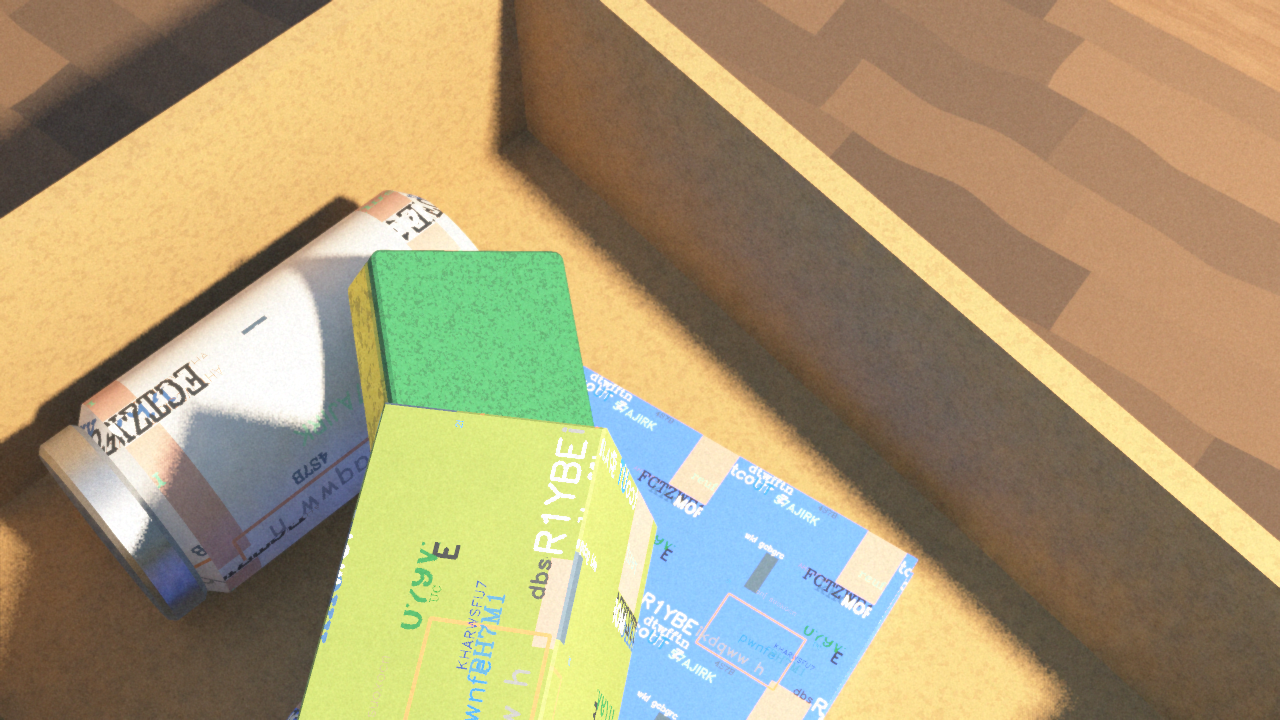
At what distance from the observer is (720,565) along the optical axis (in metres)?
0.585

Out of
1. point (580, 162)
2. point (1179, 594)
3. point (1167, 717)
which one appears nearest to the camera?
point (1179, 594)

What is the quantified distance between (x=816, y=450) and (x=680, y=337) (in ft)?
0.216

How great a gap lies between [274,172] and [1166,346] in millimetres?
323

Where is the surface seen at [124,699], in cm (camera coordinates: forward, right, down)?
(57.8, -16.9, 11.1)

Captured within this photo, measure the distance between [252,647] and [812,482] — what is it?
19.8 cm

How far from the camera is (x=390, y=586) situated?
0.426m

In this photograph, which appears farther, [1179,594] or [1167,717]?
[1167,717]

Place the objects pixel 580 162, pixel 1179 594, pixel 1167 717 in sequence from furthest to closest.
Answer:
pixel 580 162, pixel 1167 717, pixel 1179 594

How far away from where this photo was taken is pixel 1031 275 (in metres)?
0.658

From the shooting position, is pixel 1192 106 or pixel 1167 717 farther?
pixel 1192 106

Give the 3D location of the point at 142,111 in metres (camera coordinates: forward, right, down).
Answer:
(0.698, -0.196, -0.098)

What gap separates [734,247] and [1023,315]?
11.9 cm

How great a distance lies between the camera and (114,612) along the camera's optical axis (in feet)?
1.944

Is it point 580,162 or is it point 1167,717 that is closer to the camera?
point 1167,717

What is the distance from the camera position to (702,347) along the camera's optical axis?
2.101ft

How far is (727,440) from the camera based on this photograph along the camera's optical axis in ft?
2.041

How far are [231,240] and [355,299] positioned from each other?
0.258 ft

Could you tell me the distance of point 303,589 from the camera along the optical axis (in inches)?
23.47

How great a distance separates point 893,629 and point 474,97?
0.796 feet

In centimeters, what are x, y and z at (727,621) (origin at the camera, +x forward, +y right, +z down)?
(57.6, 2.9, 8.5)

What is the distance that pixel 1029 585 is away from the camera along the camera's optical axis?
58.9 cm

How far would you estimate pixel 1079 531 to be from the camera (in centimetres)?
53.8
